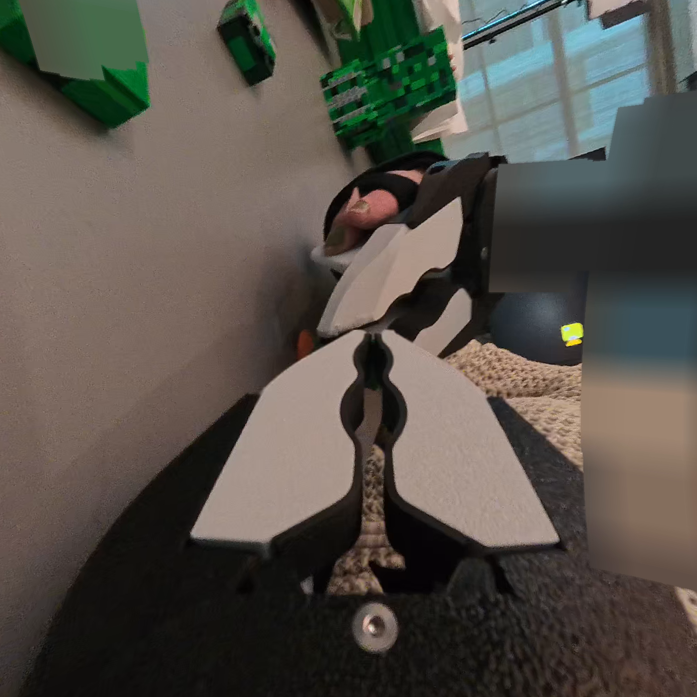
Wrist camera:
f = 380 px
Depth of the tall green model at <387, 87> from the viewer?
The tall green model at <387, 87> sits about 0.454 metres away.
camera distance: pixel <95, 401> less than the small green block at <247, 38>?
Yes.
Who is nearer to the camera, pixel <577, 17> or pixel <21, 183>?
It's pixel <21, 183>.
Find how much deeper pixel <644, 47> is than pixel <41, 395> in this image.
It's 3.241 metres deeper.
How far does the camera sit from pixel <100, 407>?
Close to 0.104 metres.
